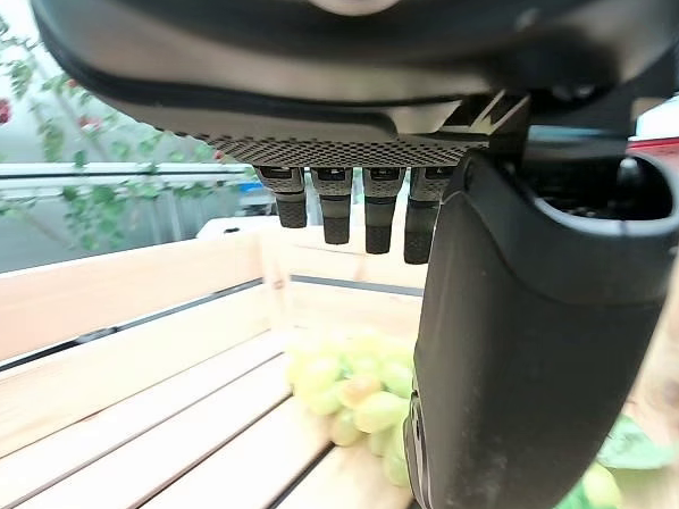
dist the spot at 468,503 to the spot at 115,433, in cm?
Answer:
Approximately 30.0 cm.
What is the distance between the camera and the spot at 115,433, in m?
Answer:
Approximately 0.275 m.
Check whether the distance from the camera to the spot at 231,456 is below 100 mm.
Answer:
No.
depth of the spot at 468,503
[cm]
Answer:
Approximately 7.4 cm.
